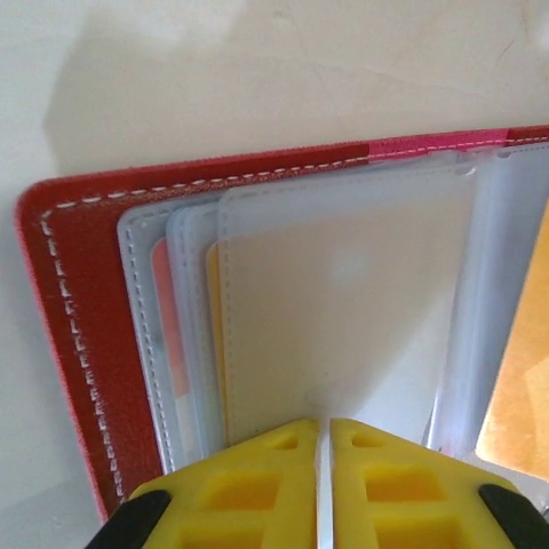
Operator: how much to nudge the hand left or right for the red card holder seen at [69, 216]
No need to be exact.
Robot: left by 3 centimeters
